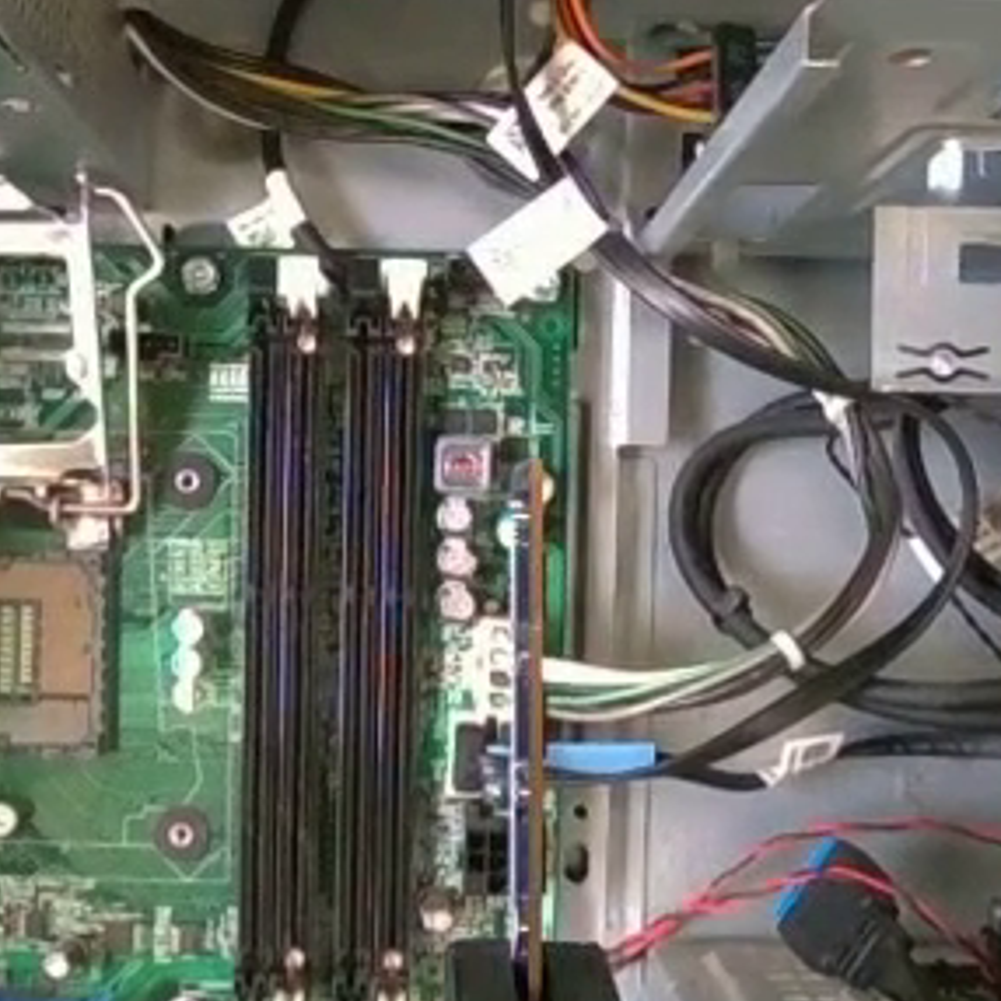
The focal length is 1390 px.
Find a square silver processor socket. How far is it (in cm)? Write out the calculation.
Position in the image: (1, 649)
Opposite edges: (7, 558), (7, 743)
Span in pixels = 743 - 558 = 185 px
Real span ≈ 3.9 cm
Distance = focal length × real span / span in pixels = 1390 × 3.9 / 185 = 29.3 cm
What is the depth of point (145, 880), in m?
0.29
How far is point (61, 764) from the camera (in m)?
0.29
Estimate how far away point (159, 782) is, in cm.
29.5
